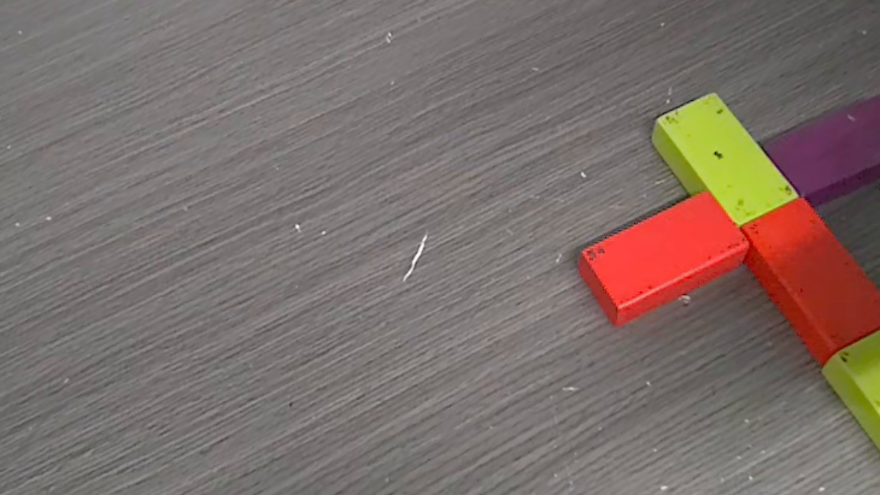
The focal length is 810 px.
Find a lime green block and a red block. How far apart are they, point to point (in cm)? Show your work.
Lime green block: pixel (726, 157), depth ≈ 33.5 cm
Red block: pixel (816, 283), depth ≈ 30.7 cm
Difference across the image ≈ 5.6 cm
Depth difference = 33.5 − 30.7 = 2.8 cm
Distance = √(difference across the image² + depth difference²) = √(5.6² + 2.8²) = 6.3 cm
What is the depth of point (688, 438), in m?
0.303
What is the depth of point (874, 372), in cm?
29.0
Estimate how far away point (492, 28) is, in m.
0.403
